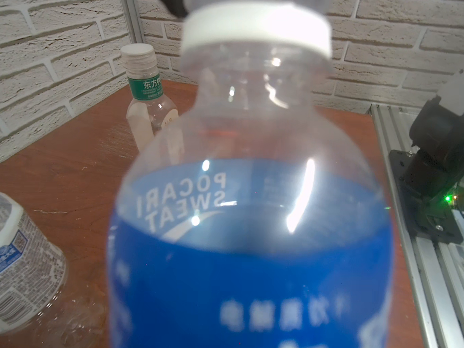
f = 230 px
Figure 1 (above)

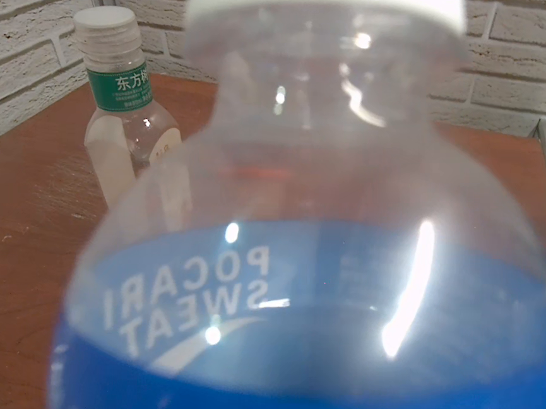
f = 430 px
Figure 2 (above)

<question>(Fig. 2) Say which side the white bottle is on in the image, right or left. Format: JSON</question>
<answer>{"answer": "left"}</answer>
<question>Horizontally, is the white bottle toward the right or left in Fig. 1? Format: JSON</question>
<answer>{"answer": "left"}</answer>
